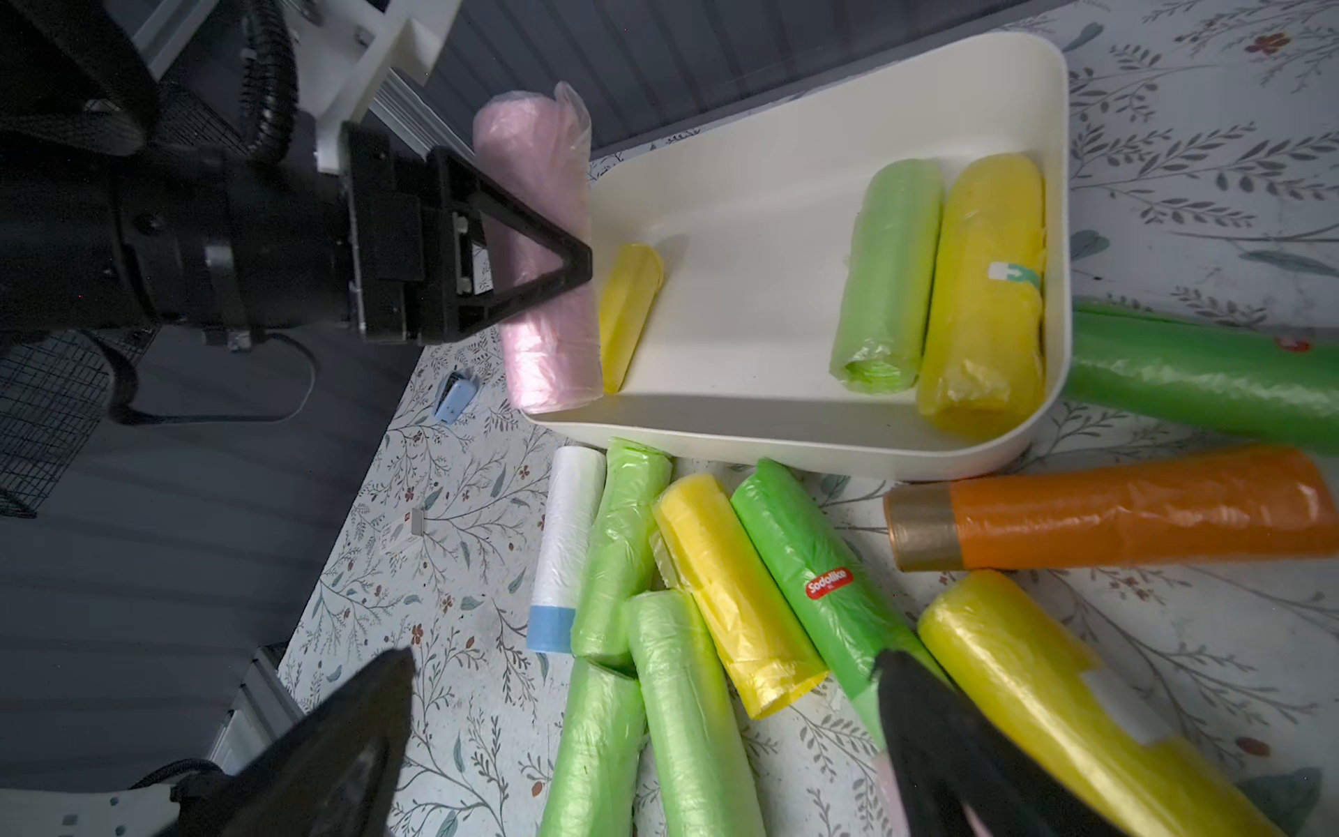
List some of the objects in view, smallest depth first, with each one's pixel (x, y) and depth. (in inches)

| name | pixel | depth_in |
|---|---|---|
| yellow plastic bag roll | [1045, 688] | 7.5 |
| green plastic bag roll | [846, 619] | 9.3 |
| yellow plastic bag roll | [982, 370] | 9.5 |
| green plastic bag roll | [705, 775] | 9.5 |
| yellow plastic bag roll | [769, 659] | 9.7 |
| green plastic bag roll | [593, 785] | 10.6 |
| green plastic bag roll | [879, 342] | 10.7 |
| green plastic bag roll | [621, 566] | 12.5 |
| white plastic bag roll | [578, 473] | 14.8 |
| white plastic bin | [750, 218] | 17.1 |

